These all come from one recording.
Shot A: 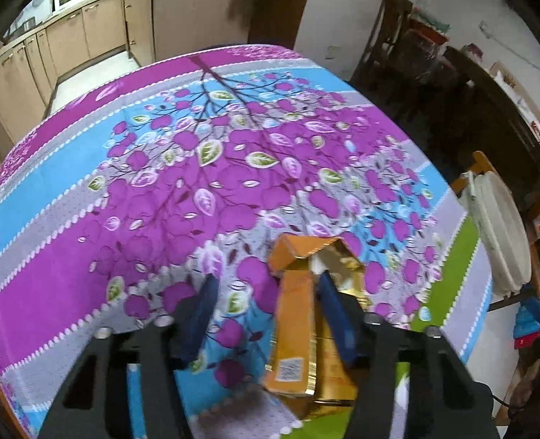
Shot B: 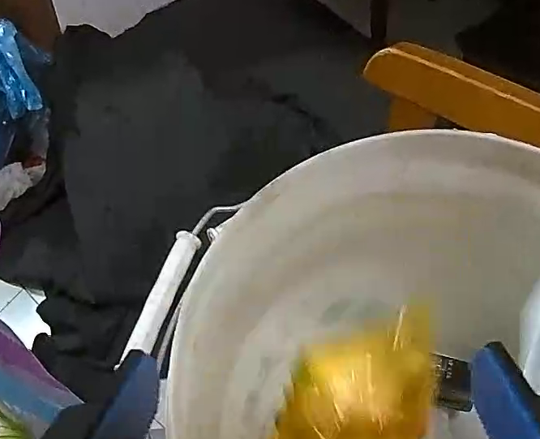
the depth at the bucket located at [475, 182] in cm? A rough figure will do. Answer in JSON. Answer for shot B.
{"answer_cm": 24}

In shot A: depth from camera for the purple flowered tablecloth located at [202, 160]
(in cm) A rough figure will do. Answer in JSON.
{"answer_cm": 17}

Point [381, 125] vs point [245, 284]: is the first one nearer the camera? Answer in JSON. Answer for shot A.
{"answer": false}

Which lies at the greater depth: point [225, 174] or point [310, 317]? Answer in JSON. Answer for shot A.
{"answer": "point [225, 174]"}

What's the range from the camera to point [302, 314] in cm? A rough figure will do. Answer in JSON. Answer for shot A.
{"answer_cm": 9}

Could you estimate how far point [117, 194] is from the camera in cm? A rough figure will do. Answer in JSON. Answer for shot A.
{"answer_cm": 14}

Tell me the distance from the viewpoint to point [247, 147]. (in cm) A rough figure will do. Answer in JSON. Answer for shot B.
{"answer_cm": 75}

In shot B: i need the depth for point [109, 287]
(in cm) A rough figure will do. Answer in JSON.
{"answer_cm": 73}

